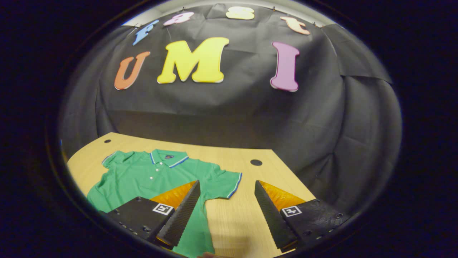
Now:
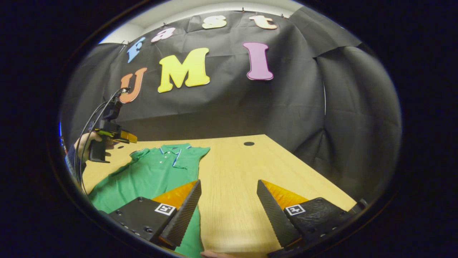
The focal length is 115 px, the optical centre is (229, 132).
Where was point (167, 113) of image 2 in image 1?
[163, 110]
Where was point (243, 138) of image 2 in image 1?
[248, 151]
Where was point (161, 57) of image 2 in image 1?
[169, 41]
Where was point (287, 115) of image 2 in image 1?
[301, 134]
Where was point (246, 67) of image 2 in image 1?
[271, 71]
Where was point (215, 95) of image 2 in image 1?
[226, 98]
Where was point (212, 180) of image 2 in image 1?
[215, 216]
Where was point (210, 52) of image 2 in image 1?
[230, 44]
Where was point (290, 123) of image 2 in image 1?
[301, 143]
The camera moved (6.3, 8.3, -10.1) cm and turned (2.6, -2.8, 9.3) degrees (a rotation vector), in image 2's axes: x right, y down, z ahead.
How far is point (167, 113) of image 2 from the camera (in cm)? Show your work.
In image 1: (163, 110)
Lens distortion: too large to triangulate
Depth by eye ~ 60.6 cm
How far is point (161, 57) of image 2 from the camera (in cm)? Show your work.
In image 1: (169, 41)
Lens distortion: too large to triangulate
Depth by eye ~ 53.7 cm
